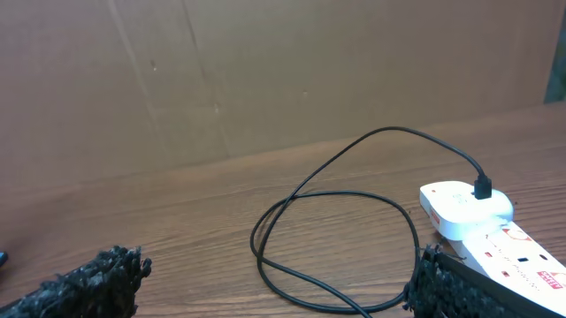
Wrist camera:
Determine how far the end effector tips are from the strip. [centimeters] 25.5 centimetres
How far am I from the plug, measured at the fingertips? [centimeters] 27.1 centimetres
